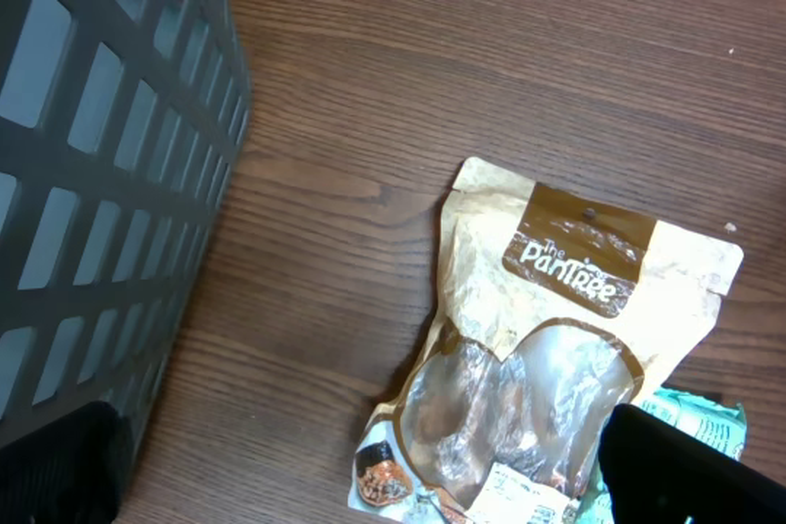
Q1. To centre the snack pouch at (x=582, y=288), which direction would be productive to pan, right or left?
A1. right

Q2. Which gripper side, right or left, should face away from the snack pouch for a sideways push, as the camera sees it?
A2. left

